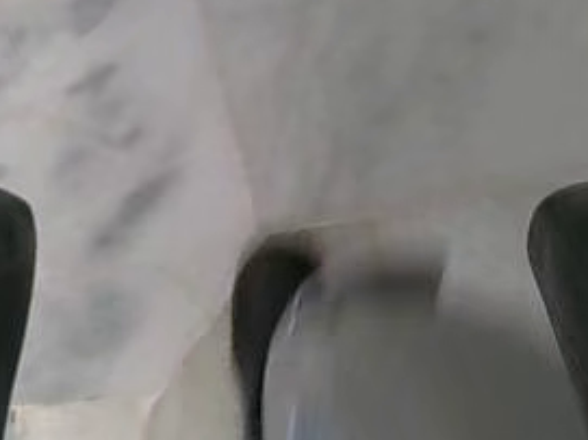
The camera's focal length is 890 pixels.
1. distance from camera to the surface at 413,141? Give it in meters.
0.667 m
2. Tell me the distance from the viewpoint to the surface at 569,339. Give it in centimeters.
9.6 cm
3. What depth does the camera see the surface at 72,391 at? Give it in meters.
0.639 m
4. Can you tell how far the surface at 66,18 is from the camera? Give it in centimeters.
63.8 cm
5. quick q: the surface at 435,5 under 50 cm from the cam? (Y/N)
N
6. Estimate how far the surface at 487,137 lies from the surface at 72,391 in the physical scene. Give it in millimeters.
360 mm
